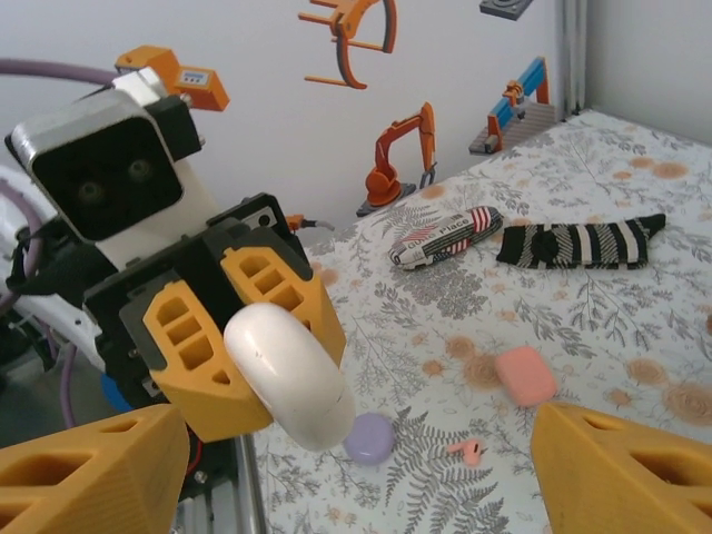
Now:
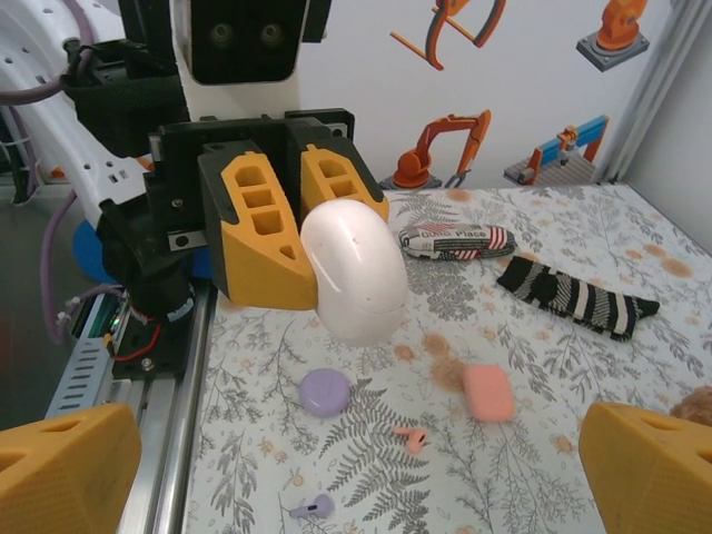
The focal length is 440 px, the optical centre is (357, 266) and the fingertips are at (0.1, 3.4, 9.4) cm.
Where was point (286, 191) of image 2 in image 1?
[210, 310]
